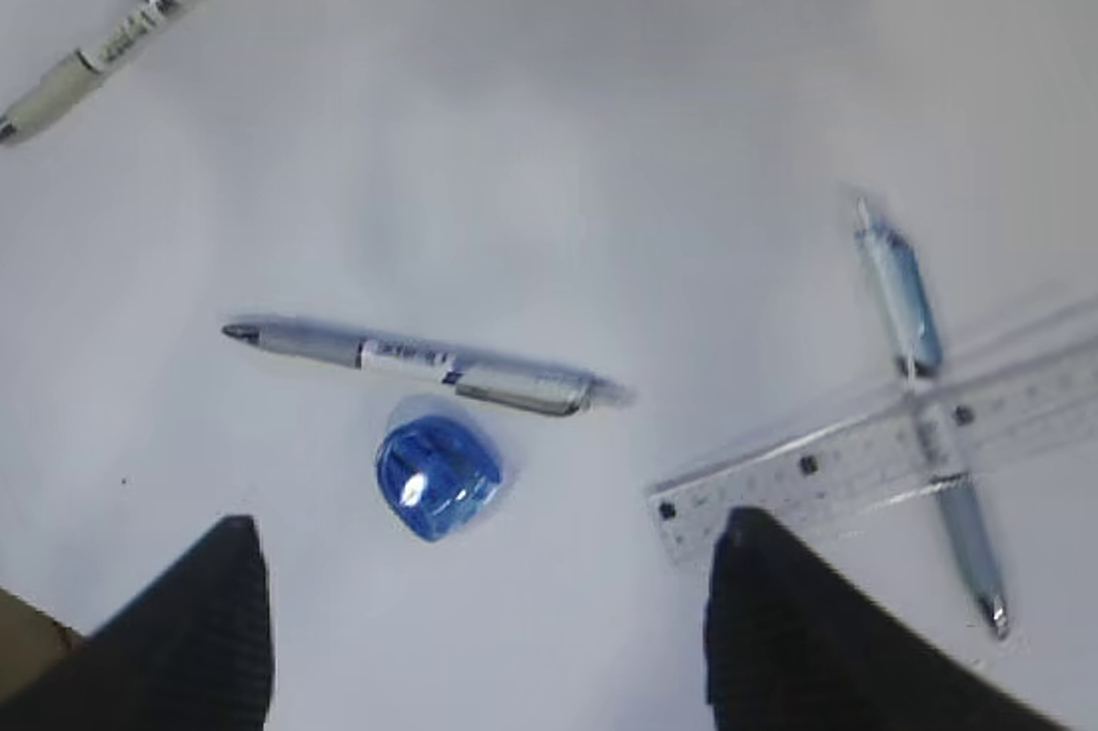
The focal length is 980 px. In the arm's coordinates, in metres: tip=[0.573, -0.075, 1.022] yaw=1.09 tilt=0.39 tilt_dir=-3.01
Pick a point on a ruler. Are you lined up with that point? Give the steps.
Ruler: at (1061, 400)
Going straight down, the gripper lands at: (620, 337)
Error right in the picture ≈ 0.138 m
Error up in the picture ≈ -0.017 m
Picture right, in the arm's axes = (cos(yaw), sin(yaw)) = (cos(1.09), sin(1.09)) = (0.462, 0.887)
Picture up, in the arm's axes = (-sin(yaw), cos(yaw)) = (-0.887, 0.462)
Move = error right × picture right + error up × picture up = 0.138 × (0.462, 0.887) + (-0.017) × (-0.887, 0.462) = (0.079, 0.115) m
New position = tip + move = (0.573, -0.075) + (0.079, 0.115) = (0.652, 0.040) m
Distance to move = √(0.079² + 0.115²) = 0.140 m
Lined up (within 0.02 m)? 0.140 ≥ 0.02, so no
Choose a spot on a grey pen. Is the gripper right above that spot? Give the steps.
Grey pen: at (889, 256)
Going straight down, the gripper lands at: (620, 337)
Error right in the picture ≈ 0.086 m
Error up in the picture ≈ 0.028 m
Picture right, in the arm's axes = (cos(yaw), sin(yaw)) = (cos(1.09), sin(1.09)) = (0.462, 0.887)
Picture up, in the arm's axes = (-sin(yaw), cos(yaw)) = (-0.887, 0.462)
Move = error right × picture right + error up × picture up = 0.086 × (0.462, 0.887) + 0.028 × (-0.887, 0.462) = (0.015, 0.089) m
New position = tip + move = (0.573, -0.075) + (0.015, 0.089) = (0.588, 0.014) m
Distance to move = √(0.015² + 0.089²) = 0.090 m
Lined up (within 0.02 m)? 0.090 ≥ 0.02, so no
